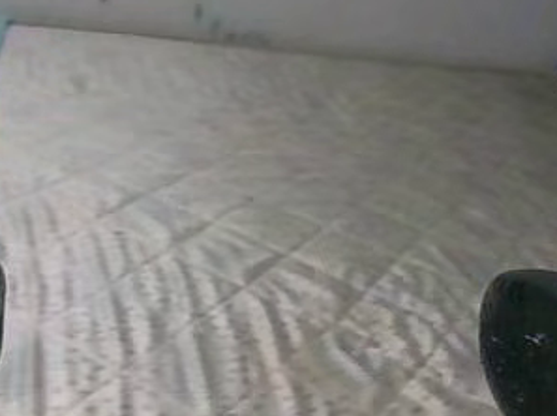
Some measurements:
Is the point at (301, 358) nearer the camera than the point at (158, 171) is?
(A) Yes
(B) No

(A)

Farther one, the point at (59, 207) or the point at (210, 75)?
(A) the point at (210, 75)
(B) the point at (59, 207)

(A)

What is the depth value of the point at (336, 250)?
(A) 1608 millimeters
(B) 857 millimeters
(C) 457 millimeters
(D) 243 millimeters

(B)

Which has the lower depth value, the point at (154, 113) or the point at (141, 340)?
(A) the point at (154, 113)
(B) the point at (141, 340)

(B)

